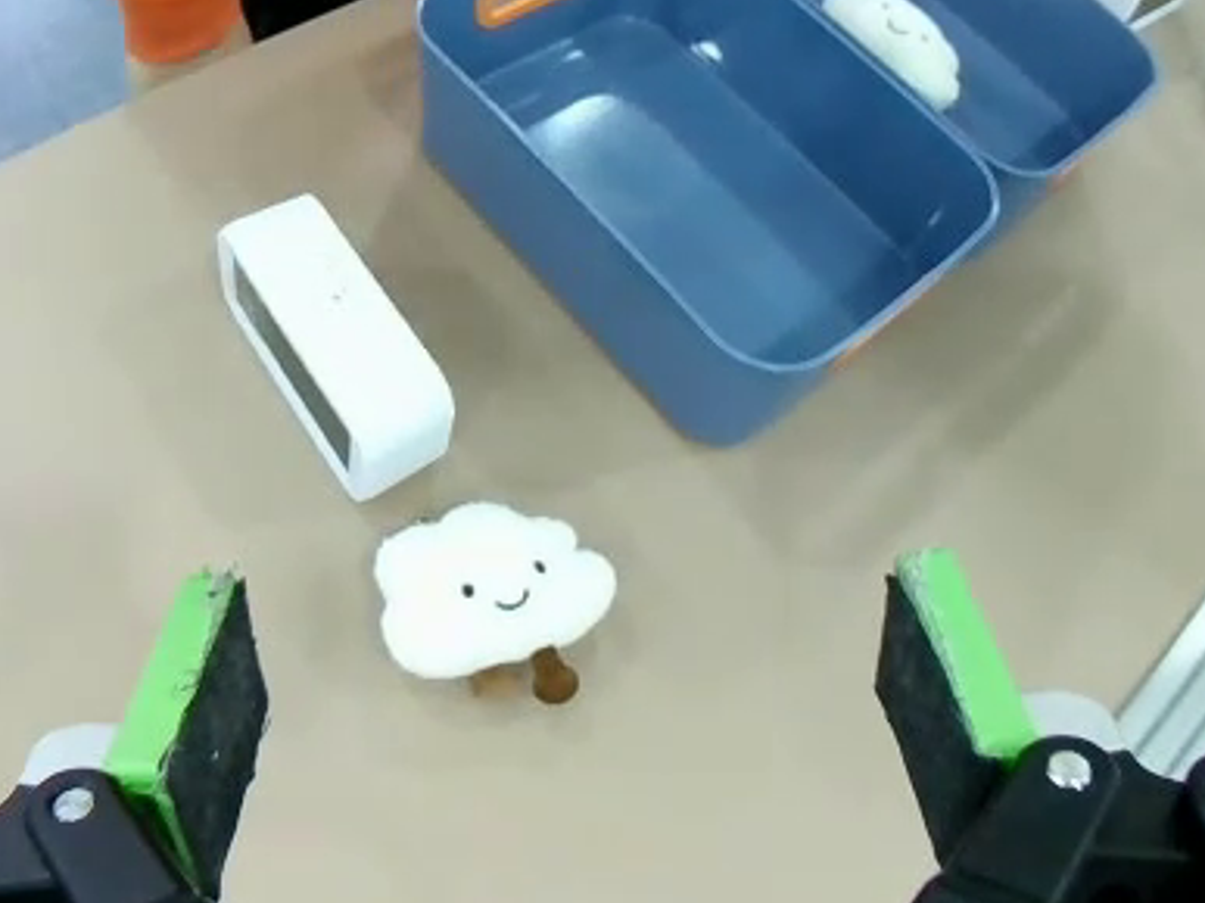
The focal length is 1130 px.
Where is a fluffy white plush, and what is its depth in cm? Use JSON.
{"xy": [487, 583], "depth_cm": 45.1}
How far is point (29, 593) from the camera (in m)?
0.457
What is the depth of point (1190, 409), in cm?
61.9
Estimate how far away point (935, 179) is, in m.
0.587
